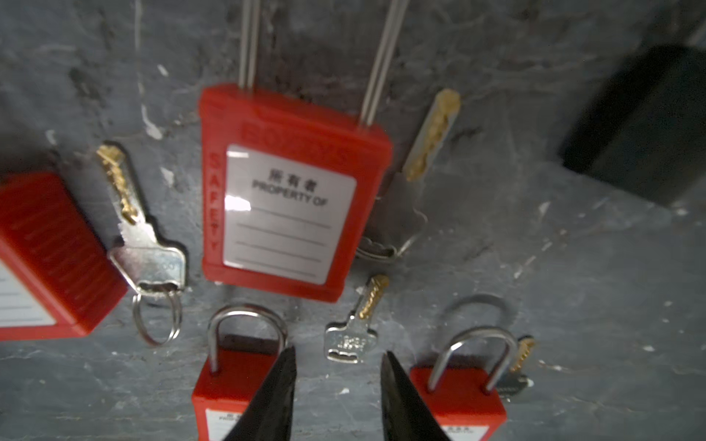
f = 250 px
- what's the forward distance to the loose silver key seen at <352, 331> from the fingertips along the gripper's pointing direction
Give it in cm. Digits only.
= 1.5
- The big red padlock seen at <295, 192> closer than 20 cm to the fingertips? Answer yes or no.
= Yes
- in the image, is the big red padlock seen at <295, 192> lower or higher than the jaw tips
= Higher
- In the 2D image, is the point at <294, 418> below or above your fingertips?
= Below
